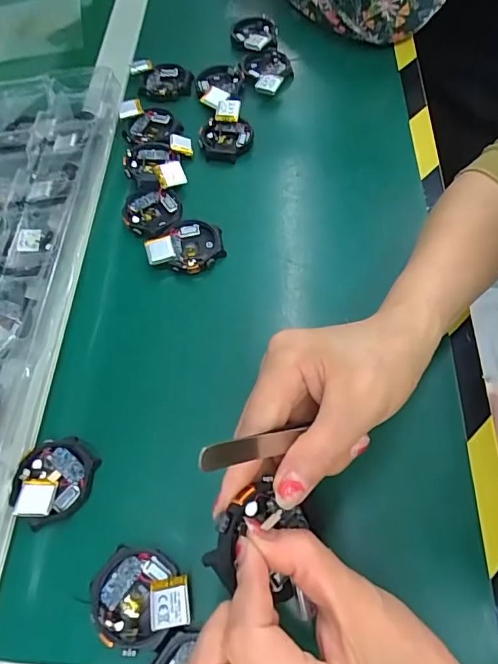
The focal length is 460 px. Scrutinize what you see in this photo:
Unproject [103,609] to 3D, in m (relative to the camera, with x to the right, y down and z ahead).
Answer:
(-0.081, 0.154, 0.254)

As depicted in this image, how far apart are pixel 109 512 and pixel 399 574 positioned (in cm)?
18.2

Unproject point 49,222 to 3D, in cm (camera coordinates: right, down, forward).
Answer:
(-17.1, -9.4, 39.6)

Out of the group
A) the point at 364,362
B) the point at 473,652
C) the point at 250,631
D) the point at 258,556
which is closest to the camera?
the point at 250,631

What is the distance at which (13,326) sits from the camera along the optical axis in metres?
0.345

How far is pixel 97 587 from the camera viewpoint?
0.853 feet

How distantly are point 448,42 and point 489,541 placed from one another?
55.1 cm

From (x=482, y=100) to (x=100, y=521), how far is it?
0.718 metres

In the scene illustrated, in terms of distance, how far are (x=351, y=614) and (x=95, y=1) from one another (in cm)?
76.9

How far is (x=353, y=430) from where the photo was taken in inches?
7.83

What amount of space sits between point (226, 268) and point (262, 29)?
0.308m

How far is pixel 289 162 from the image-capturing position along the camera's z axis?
42.3 cm

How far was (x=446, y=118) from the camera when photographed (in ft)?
2.180

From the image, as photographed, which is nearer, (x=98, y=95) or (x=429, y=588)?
(x=429, y=588)

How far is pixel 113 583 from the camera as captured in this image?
0.857 feet

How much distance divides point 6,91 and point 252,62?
0.246m

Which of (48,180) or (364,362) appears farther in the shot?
(48,180)

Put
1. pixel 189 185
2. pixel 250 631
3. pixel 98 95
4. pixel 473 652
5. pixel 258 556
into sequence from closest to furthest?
1. pixel 250 631
2. pixel 258 556
3. pixel 473 652
4. pixel 189 185
5. pixel 98 95

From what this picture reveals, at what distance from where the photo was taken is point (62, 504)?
0.285 meters

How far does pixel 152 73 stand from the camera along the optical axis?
47.2cm

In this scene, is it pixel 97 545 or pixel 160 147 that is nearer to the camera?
pixel 97 545

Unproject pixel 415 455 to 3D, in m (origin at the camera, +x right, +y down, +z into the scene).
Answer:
(0.104, 0.077, 0.286)

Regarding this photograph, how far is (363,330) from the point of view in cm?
22.8
